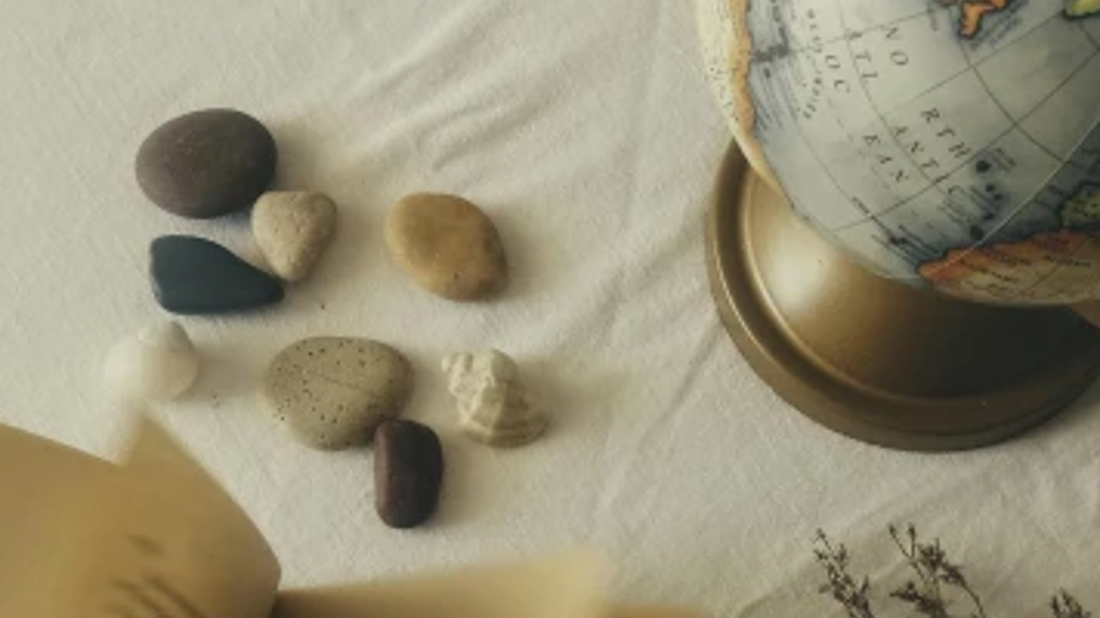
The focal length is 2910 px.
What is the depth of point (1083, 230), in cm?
48.9
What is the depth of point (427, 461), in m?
0.588
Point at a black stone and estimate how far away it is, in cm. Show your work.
Pixel: (205, 162)
Endpoints: (134, 174), (273, 149)
Span in pixels = √((273 − 134)² + (174 − 149)²) = 141 px
Physical span ≈ 2.9 cm
Depth = focal length × physical span ÷ span in pixels = 2910 × 2.9 ÷ 141 = 59.9 cm
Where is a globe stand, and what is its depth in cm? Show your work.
Pixel: (882, 335)
Endpoints: (706, 251), (1061, 409)
Span in pixels = √((1061 − 706)² + (409 − 251)²) = 389 px
Physical span ≈ 7.9 cm
Depth = focal length × physical span ÷ span in pixels = 2910 × 7.9 ÷ 389 = 59.1 cm
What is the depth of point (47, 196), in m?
0.609
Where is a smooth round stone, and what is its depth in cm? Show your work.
Pixel: (335, 387)
Endpoints: (264, 397), (412, 381)
Span in pixels = √((412 − 264)² + (397 − 381)²) = 149 px
Physical span ≈ 3.0 cm
Depth = focal length × physical span ÷ span in pixels = 2910 × 3.0 ÷ 149 = 58.6 cm
